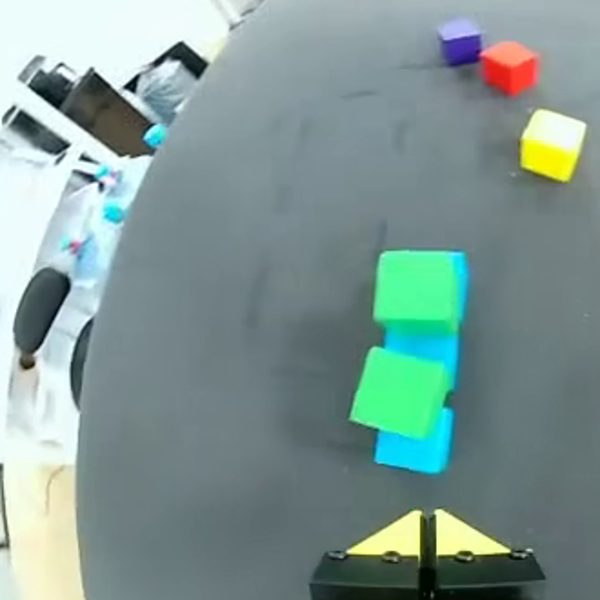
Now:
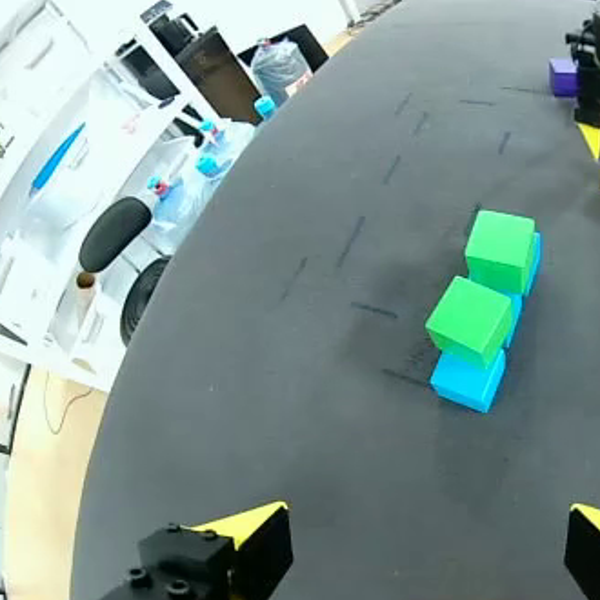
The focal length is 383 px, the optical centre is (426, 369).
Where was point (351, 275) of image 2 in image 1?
[266, 338]
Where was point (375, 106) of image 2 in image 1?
[252, 125]
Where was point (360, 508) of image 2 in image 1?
hidden
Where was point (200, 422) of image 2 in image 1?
[169, 523]
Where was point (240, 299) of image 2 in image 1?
[165, 386]
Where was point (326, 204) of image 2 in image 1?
[222, 257]
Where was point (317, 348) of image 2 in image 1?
[253, 428]
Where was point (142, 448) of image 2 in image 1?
[126, 555]
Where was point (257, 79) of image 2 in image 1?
[146, 107]
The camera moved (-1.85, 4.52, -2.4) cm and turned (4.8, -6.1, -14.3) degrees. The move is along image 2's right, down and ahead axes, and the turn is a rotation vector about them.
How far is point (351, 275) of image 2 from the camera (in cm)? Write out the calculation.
Same point in image 1: (266, 338)
Lens distortion: too large to triangulate
Depth by eye: about 26.4 cm
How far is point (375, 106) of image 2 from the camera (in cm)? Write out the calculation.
Same point in image 1: (252, 125)
Lens distortion: too large to triangulate
Depth by eye: about 32.7 cm
